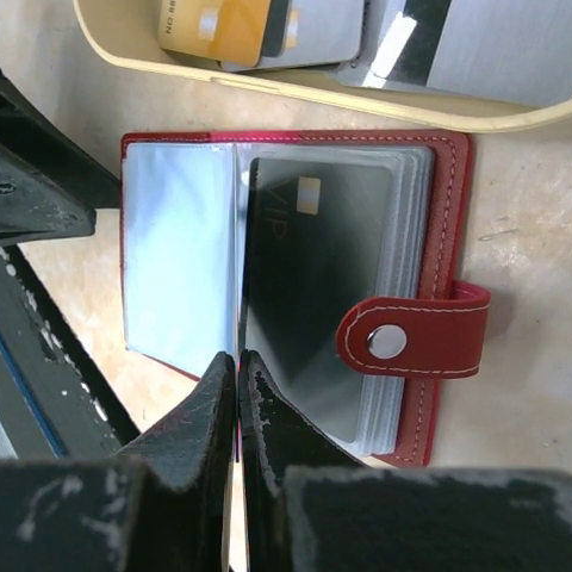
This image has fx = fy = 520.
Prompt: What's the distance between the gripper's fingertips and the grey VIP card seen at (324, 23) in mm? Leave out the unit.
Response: 101

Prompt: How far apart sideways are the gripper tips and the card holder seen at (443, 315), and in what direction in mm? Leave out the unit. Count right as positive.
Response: 51

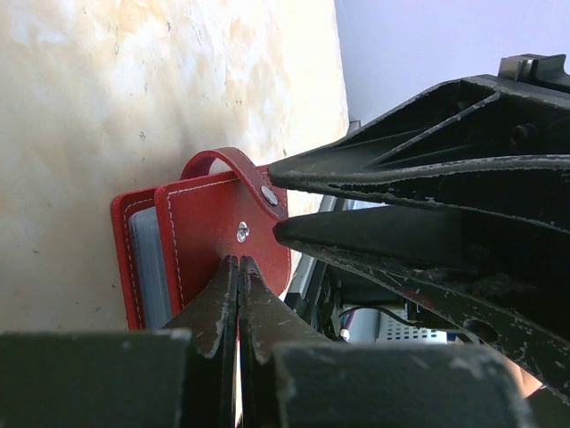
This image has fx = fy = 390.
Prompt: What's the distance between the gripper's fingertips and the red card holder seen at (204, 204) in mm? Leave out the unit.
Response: 30

